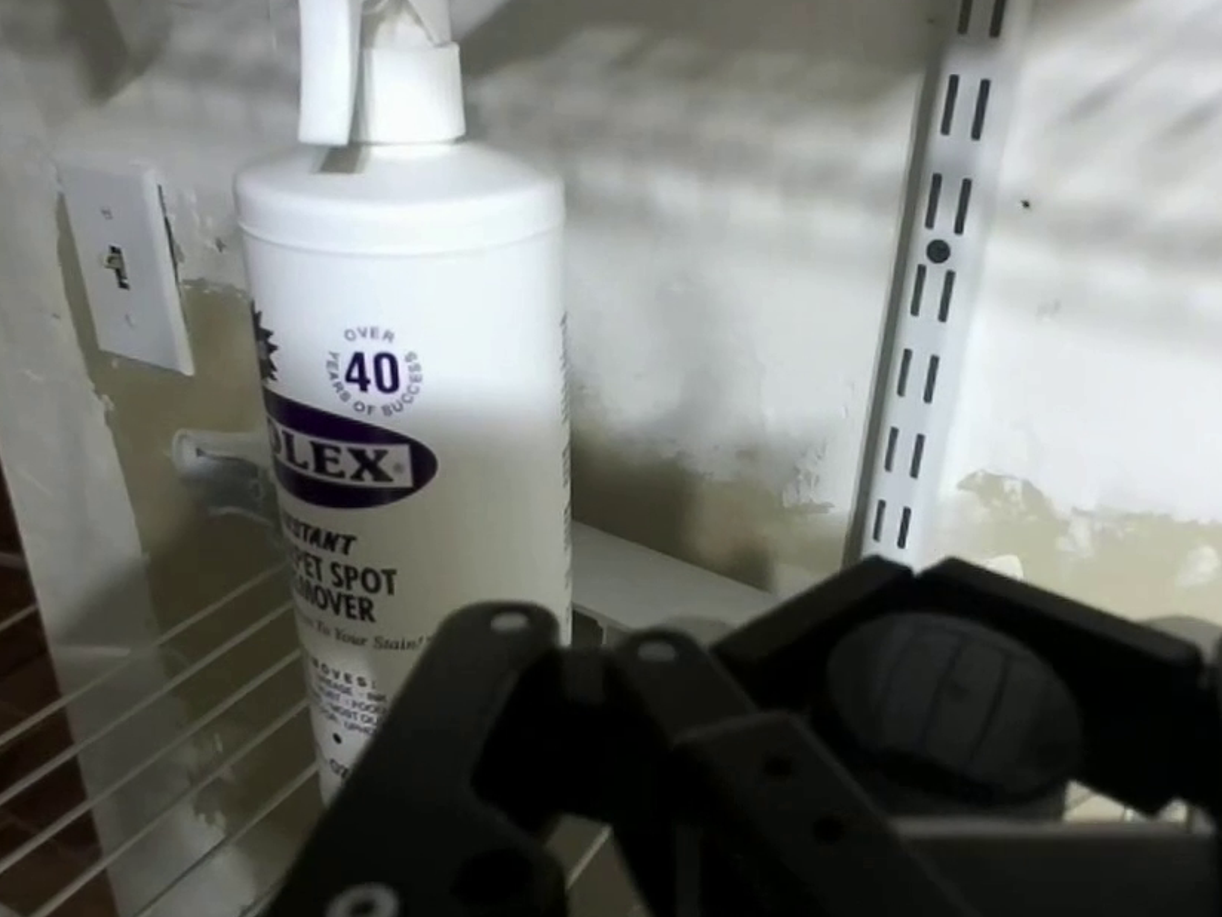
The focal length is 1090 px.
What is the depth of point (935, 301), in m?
0.39
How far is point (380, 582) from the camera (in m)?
0.28
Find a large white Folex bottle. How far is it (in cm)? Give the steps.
Pixel: (404, 224)
Opposite edges: (258, 356), (562, 314)
Size in the image = √((562 − 258)² + (356 − 314)²) = 307 px
Actual size ≈ 7.5 cm
Distance from the camera = focal length × actual size ÷ size in the image = 1090 × 7.5 ÷ 307 = 26.6 cm
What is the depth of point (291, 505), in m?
0.28
